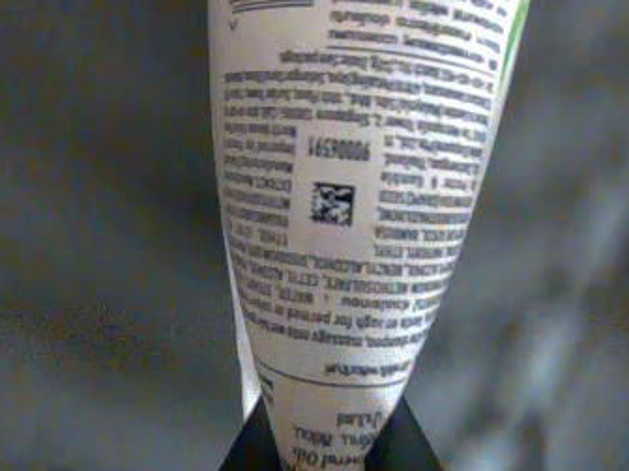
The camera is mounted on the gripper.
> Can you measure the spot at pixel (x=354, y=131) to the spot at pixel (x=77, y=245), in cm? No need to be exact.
9 centimeters
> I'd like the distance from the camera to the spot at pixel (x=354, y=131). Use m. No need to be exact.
0.07 meters
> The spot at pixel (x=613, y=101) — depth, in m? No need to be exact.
0.15 meters
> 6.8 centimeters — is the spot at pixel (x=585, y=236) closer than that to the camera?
No
